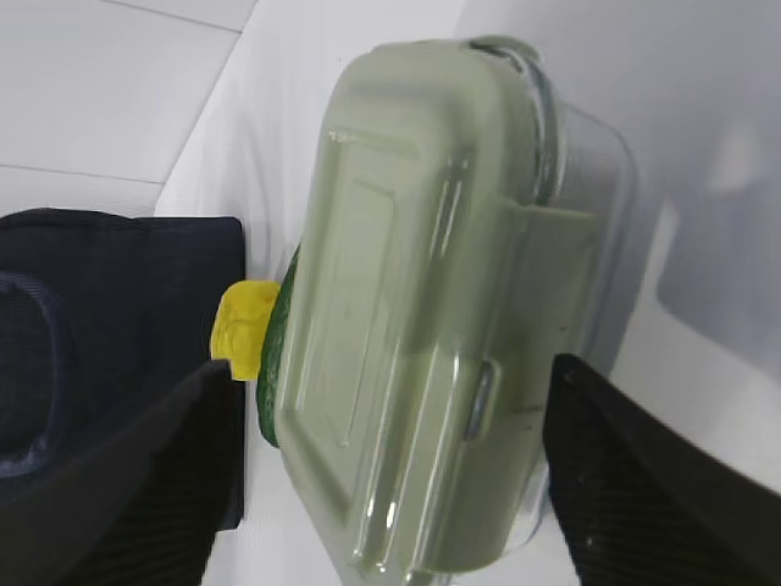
How much farther forward along the approach axis is the box @ (427, 307) than the fingertips (metres)? Number only.
Answer:
0.017
From the wrist camera's point of view, how high or low is the box @ (427, 307) relative to the gripper's aim (metres)?
Answer:
up: 0.011
My fingers vs the box @ (427, 307): how far apart, left to right (metres)?
Answer:
right: 0.009
